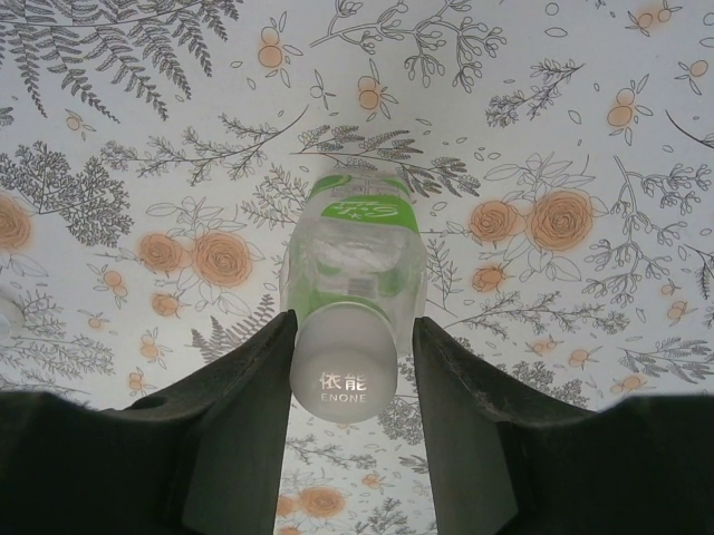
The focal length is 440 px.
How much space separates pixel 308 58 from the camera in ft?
0.776

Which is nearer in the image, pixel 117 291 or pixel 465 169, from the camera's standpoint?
pixel 465 169

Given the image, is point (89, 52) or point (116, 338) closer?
point (89, 52)

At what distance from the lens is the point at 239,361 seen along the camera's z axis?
98 millimetres

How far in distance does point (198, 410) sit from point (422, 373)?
7.4 cm

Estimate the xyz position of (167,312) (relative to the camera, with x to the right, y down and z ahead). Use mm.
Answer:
(-135, 33, 308)

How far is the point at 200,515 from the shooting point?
0.067 meters

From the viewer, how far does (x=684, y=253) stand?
10.73 inches

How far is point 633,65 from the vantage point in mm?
231

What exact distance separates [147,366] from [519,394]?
0.317m

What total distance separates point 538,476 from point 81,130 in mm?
296

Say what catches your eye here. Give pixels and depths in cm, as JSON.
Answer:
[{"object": "green bottle", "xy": [359, 240], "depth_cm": 15.9}, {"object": "frosted cap", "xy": [343, 373], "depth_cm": 12.5}]

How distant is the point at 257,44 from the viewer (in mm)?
235

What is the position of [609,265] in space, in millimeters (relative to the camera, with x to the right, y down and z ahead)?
(160, 0, 278)

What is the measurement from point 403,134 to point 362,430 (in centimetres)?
22.8

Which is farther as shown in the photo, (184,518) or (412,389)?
(412,389)

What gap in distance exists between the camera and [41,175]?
0.270 m

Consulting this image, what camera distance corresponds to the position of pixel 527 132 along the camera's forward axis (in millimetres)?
247
